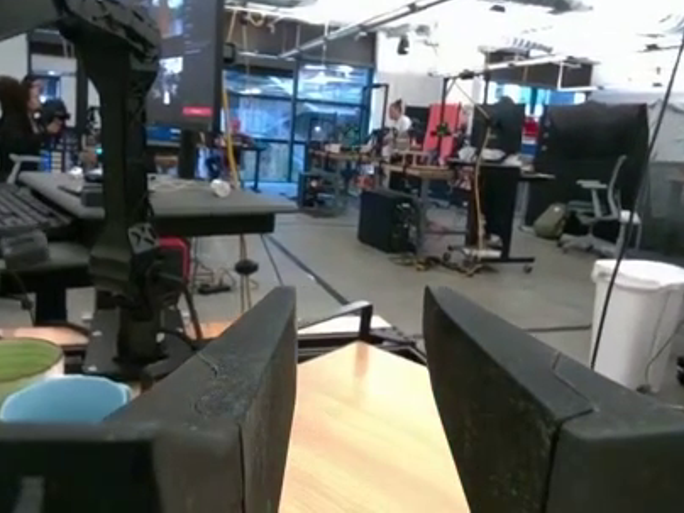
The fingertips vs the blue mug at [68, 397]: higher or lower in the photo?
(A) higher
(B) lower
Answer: A
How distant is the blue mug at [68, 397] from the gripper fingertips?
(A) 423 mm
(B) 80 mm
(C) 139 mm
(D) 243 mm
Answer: A
